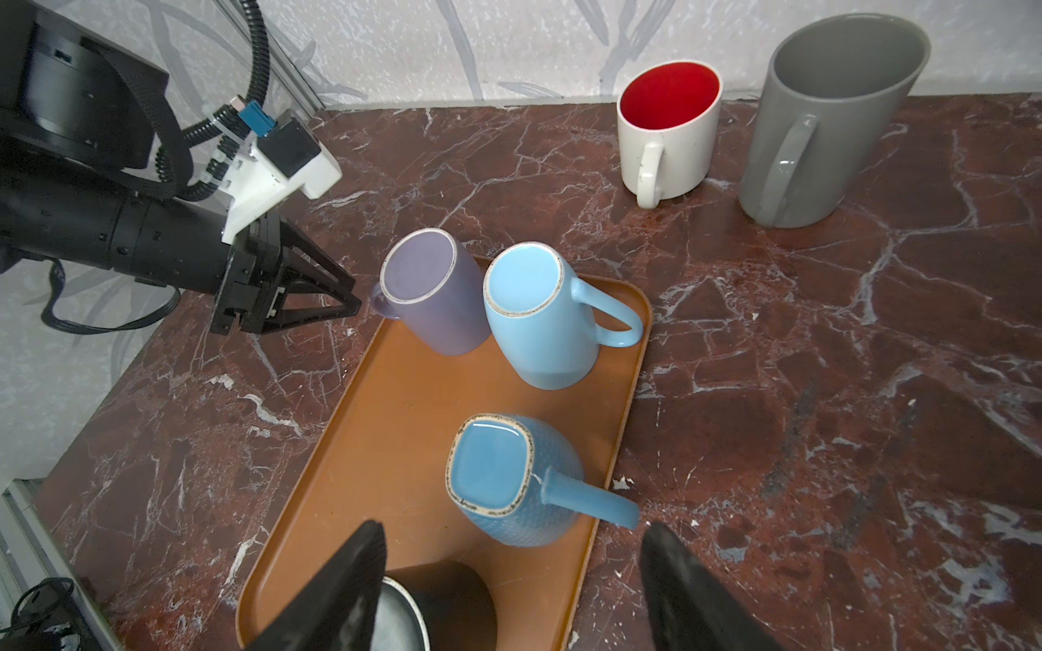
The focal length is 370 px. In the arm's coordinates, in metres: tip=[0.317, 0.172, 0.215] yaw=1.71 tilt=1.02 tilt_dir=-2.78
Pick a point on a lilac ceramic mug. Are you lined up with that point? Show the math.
Lilac ceramic mug: pixel (429, 290)
Going straight down, the gripper lands at: (598, 545)
Offset right in the picture: about -0.104 m
Offset up in the picture: about 0.169 m
Picture right, in the arm's axes = (cos(yaw), sin(yaw)) = (cos(1.71), sin(1.71)) = (-0.139, 0.990)
Picture up, in the arm's axes = (-sin(yaw), cos(yaw)) = (-0.990, -0.139)
Move = offset right * picture right + offset up * picture up = -0.104 * (-0.139, 0.990) + 0.169 * (-0.990, -0.139) = (-0.153, -0.126) m
Target = tip + move = (0.317, 0.172) + (-0.153, -0.126) = (0.164, 0.046) m
Length of the move = sqrt((-0.153)^2 + (-0.126)^2) = 0.198 m
Lined up (within 0.02 m)? 0.198 >= 0.02, so no
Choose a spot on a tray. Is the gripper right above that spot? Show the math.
Tray: pixel (374, 473)
Going straight down, the gripper lands at: (598, 545)
Offset right in the picture: about -0.196 m
Offset up in the picture: about 0.056 m
Picture right, in the arm's axes = (cos(yaw), sin(yaw)) = (cos(1.71), sin(1.71)) = (-0.139, 0.990)
Picture up, in the arm's axes = (-sin(yaw), cos(yaw)) = (-0.990, -0.139)
Move = offset right * picture right + offset up * picture up = -0.196 * (-0.139, 0.990) + 0.056 * (-0.990, -0.139) = (-0.028, -0.202) m
Target = tip + move = (0.317, 0.172) + (-0.028, -0.202) = (0.289, -0.030) m
Length of the move = sqrt((-0.028)^2 + (-0.202)^2) = 0.204 m
Lined up (within 0.02 m)? 0.204 >= 0.02, so no
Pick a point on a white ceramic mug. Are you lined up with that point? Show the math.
White ceramic mug: pixel (667, 107)
Going straight down, the gripper lands at: (598, 545)
Offset right in the picture: about 0.116 m
Offset up in the picture: about 0.346 m
Picture right, in the arm's axes = (cos(yaw), sin(yaw)) = (cos(1.71), sin(1.71)) = (-0.139, 0.990)
Picture up, in the arm's axes = (-sin(yaw), cos(yaw)) = (-0.990, -0.139)
Move = offset right * picture right + offset up * picture up = 0.116 * (-0.139, 0.990) + 0.346 * (-0.990, -0.139) = (-0.359, 0.067) m
Target = tip + move = (0.317, 0.172) + (-0.359, 0.067) = (-0.042, 0.239) m
Length of the move = sqrt((-0.359)^2 + 0.067^2) = 0.365 m
Lined up (within 0.02 m)? 0.365 >= 0.02, so no
